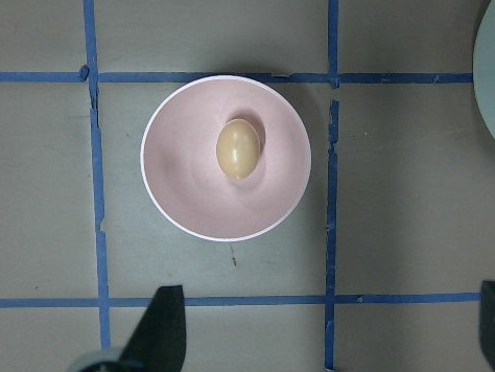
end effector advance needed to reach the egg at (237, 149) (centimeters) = 29.8
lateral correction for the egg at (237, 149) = left
